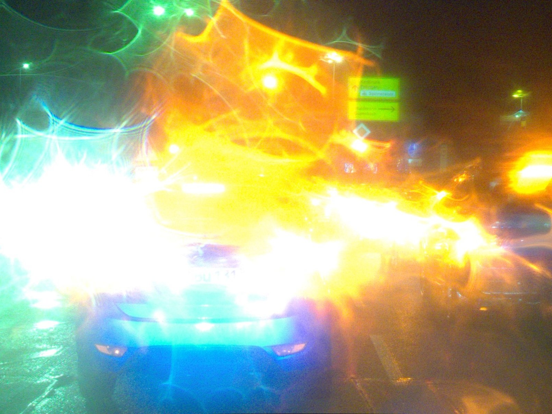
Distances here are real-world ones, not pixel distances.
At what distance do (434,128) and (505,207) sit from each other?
36716 mm

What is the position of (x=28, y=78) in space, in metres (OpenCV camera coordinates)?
(-3.68, -1.89, 17.60)

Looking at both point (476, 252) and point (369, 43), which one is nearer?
point (476, 252)

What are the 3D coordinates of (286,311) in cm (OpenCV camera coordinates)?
(7, 68, 772)

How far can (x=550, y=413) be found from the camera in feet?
26.2

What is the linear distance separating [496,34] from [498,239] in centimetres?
4090

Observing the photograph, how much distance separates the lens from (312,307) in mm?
7729

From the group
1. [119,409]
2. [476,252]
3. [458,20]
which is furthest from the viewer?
[458,20]

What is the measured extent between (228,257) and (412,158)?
41.1 m

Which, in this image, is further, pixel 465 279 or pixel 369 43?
pixel 369 43

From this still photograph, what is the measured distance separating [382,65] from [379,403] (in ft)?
148

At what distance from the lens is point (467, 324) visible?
12.2 metres

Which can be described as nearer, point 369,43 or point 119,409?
point 119,409

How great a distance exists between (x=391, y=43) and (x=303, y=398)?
45.3m

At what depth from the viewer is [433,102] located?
52.0 meters

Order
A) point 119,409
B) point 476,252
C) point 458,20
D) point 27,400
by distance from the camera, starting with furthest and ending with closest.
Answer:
point 458,20
point 476,252
point 27,400
point 119,409

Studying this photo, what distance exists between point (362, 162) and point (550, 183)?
40.6 meters

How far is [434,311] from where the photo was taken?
39.1 ft

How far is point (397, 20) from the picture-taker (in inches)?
2037

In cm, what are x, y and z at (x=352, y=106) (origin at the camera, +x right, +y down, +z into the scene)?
(339, -443, 5222)

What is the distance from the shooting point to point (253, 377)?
7.62 meters

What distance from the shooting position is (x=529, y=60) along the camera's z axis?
50151 mm

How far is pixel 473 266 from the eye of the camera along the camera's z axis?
1181 centimetres
